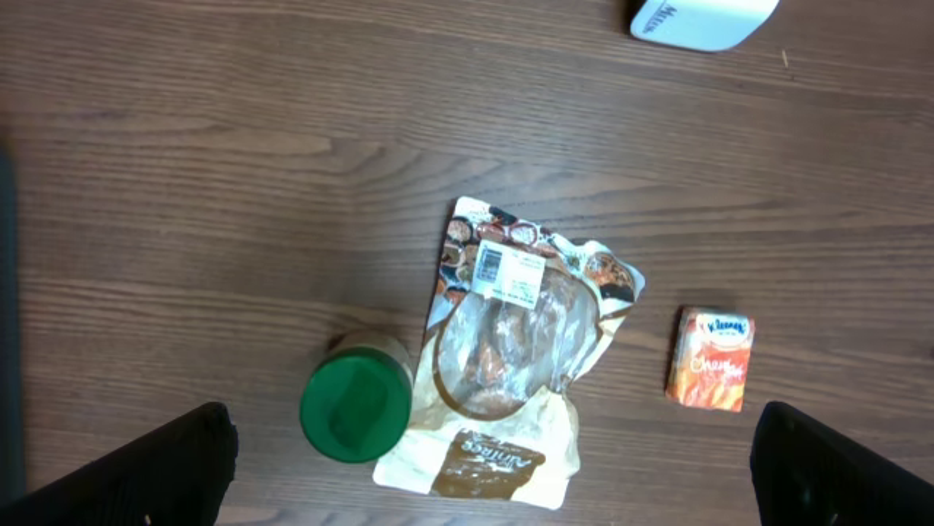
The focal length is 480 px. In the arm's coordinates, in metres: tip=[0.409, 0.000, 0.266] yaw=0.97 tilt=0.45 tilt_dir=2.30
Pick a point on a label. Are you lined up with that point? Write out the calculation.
Label: at (507, 269)
Going straight down, the gripper lands at: (426, 300)
Error right in the picture ~ 0.057 m
Error up in the picture ~ 0.025 m
Picture right, in the arm's axes = (cos(yaw), sin(yaw)) = (cos(0.97), sin(0.97)) = (0.565, 0.825)
Picture up, in the arm's axes = (-sin(yaw), cos(yaw)) = (-0.825, 0.565)
Move = error right * picture right + error up * picture up = 0.057 * (0.565, 0.825) + 0.025 * (-0.825, 0.565) = (0.012, 0.061) m
Goal = tip + move = (0.409, 0.000) + (0.012, 0.061) = (0.421, 0.061) m
Distance to move = sqrt(0.012**2 + 0.061**2) = 0.062 m
Lined up (within 0.02 m)? 0.062 >= 0.02, so no
